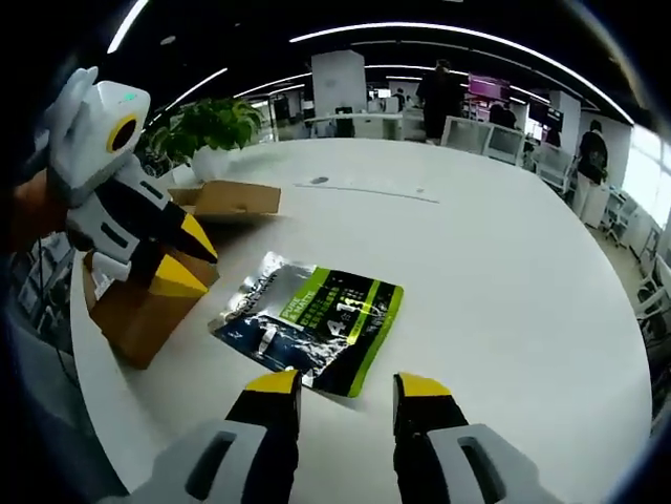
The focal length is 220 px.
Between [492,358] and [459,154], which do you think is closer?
[492,358]

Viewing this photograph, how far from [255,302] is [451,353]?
185mm

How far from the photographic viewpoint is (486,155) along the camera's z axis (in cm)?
152.4

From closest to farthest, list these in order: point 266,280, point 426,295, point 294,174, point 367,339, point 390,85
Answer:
point 367,339
point 426,295
point 266,280
point 294,174
point 390,85

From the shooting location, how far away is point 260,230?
0.314 metres

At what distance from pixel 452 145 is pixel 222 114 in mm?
1770

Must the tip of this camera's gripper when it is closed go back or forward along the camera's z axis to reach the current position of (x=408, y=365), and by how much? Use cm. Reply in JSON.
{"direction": "forward", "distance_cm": 2.6}

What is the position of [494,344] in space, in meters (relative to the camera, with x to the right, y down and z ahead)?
(0.130, 0.066, 0.155)

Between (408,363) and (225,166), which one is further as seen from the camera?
(225,166)

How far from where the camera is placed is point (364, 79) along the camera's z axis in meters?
4.028

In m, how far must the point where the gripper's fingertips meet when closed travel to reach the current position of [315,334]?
0.062

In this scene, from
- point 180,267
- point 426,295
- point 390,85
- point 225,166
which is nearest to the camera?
point 180,267

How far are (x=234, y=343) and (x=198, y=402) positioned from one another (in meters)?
0.066

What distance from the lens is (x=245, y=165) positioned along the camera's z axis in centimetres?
68.2

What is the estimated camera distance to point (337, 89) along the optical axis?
405.4cm

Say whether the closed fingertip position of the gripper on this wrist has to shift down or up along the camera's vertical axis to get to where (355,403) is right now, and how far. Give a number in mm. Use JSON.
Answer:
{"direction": "down", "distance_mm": 38}

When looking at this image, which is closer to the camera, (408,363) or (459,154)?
(408,363)

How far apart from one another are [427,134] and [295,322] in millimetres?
2767

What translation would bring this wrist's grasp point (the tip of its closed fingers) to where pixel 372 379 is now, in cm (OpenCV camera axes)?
(0.9, 2.5, 2.1)

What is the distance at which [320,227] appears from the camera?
30.6cm

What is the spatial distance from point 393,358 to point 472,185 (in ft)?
1.479

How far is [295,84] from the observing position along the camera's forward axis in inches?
164.91

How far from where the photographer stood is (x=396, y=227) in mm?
296

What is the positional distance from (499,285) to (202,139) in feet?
2.494

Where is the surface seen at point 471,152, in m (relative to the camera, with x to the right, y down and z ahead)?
(1.110, -1.036, 1.537)

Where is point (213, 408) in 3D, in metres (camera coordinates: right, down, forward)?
(-0.105, 0.110, 0.128)

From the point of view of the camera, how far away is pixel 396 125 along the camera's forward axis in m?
2.680
